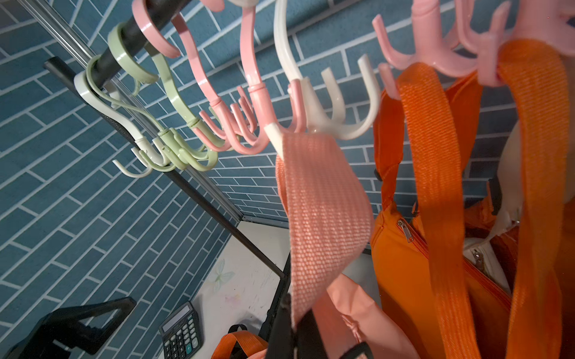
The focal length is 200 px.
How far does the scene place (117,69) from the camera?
0.202 metres

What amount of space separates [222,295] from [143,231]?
31.4cm

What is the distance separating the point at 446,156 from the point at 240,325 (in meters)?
0.620

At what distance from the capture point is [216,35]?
1.109 feet

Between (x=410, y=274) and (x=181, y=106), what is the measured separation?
386 mm

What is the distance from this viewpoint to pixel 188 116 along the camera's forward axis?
0.214 m

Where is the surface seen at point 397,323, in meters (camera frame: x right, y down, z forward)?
(0.185, 0.222, 0.349)

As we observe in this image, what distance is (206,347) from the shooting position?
0.576 meters

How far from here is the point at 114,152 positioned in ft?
1.895

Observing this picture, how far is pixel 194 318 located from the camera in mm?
631

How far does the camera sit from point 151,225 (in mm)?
657

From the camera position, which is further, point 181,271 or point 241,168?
point 181,271

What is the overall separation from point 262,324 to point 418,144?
590mm

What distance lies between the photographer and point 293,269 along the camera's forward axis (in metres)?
0.079

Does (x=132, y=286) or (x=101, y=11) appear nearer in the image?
(x=101, y=11)

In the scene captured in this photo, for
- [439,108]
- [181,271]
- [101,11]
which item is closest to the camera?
[439,108]

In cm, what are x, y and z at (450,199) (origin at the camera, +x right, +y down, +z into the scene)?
(9.5, 0.8, 12.0)
